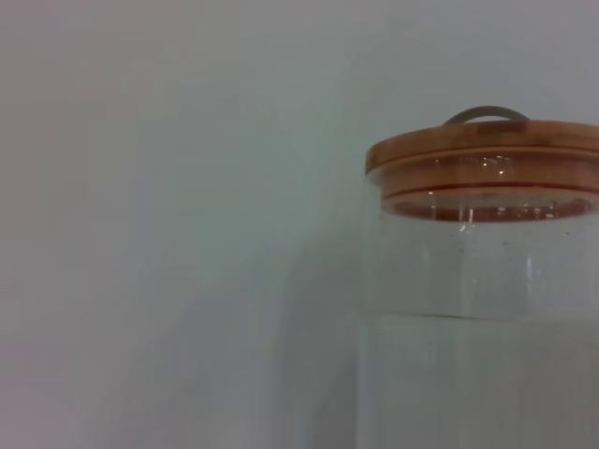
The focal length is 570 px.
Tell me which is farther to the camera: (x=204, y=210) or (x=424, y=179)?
(x=204, y=210)

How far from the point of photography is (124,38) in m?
0.44

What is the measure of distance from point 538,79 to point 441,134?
202 mm

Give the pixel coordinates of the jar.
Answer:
(482, 298)

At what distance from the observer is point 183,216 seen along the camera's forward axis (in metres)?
0.42

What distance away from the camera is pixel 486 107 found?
436 millimetres

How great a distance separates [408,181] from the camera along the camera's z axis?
31.5 cm

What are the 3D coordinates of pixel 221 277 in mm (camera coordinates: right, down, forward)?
(-52, 37, 414)

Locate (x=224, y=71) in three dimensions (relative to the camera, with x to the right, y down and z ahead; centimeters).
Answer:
(-5.3, -11.9, 43.8)

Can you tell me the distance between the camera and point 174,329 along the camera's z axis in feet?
1.34

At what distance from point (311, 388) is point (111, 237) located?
0.592ft

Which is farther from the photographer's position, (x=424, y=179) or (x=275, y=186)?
(x=275, y=186)

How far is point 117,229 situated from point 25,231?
65 millimetres

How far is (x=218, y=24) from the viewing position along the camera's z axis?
444 mm

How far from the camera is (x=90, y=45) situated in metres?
0.44

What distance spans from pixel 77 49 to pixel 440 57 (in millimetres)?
278

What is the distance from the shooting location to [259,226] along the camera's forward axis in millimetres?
421
